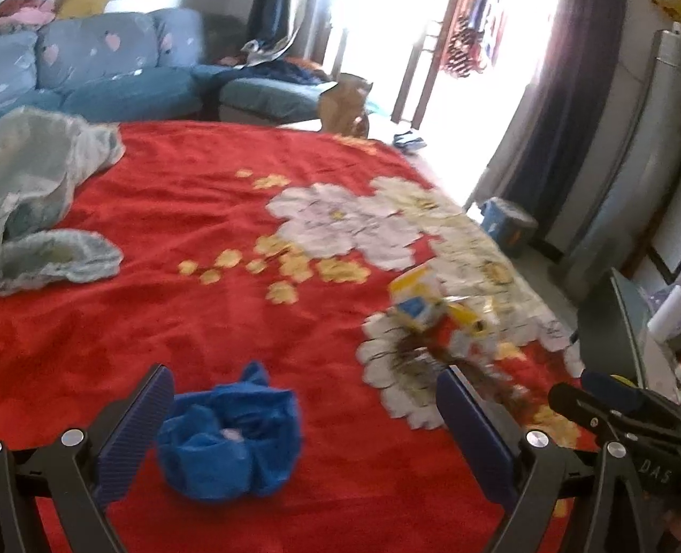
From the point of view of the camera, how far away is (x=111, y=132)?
328 mm

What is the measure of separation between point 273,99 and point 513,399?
1785 millimetres

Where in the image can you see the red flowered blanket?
[201,227]

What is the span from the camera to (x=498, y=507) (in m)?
0.149

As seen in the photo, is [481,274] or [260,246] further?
[481,274]

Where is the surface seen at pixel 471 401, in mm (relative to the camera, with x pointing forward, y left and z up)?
(89, -40, -37)

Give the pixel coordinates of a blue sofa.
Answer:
(94, 77)

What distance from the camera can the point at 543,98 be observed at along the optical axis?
1.456 m

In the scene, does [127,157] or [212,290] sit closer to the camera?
[212,290]

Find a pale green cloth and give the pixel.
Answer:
(14,211)

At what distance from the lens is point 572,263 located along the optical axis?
1.599m

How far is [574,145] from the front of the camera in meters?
1.497

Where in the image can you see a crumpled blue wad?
(230, 449)

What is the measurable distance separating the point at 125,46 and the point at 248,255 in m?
2.509

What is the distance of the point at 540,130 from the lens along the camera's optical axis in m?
1.566

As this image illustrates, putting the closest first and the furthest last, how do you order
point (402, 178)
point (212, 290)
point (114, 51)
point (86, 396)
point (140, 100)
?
point (86, 396) < point (212, 290) < point (402, 178) < point (140, 100) < point (114, 51)

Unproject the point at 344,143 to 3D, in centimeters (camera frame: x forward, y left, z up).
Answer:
(56.2, -1.1, 24.0)

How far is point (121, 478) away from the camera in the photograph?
0.190 ft

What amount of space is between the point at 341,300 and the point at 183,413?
0.487 ft

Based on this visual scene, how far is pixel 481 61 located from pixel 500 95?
0.342 meters

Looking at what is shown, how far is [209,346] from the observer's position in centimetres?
18.6
